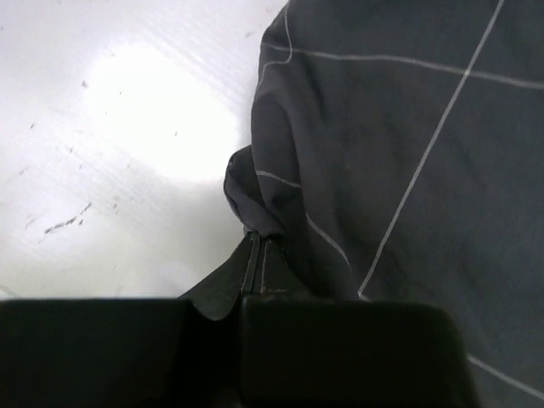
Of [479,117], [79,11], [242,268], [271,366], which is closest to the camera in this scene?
[271,366]

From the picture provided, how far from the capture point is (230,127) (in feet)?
0.90

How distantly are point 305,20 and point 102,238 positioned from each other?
21.0 centimetres

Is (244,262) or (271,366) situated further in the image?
(244,262)

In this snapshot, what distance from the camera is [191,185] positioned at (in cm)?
27.2

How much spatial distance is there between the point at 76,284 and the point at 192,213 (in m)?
0.10

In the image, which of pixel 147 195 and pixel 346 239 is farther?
pixel 147 195

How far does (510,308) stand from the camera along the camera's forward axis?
0.477 ft

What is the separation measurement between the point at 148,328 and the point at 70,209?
269mm

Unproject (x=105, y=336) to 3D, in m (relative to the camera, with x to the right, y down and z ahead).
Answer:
(-0.015, 0.012, 0.032)

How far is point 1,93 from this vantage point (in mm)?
251

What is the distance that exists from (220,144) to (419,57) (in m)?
0.16

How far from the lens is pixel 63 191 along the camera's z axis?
0.26m

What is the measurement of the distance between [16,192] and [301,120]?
221 millimetres

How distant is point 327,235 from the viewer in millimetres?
166

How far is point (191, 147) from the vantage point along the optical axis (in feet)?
0.89

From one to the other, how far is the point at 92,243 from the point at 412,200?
0.753 ft

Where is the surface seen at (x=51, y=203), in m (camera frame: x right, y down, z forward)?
(-0.166, 0.000, 0.259)

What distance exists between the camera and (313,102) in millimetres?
184

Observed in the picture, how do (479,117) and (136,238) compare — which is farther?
(136,238)

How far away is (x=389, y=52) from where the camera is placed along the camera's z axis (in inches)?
6.87

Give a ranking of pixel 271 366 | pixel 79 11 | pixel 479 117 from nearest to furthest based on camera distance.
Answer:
pixel 271 366 < pixel 479 117 < pixel 79 11

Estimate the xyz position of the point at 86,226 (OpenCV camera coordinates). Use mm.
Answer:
(-142, 17, 263)
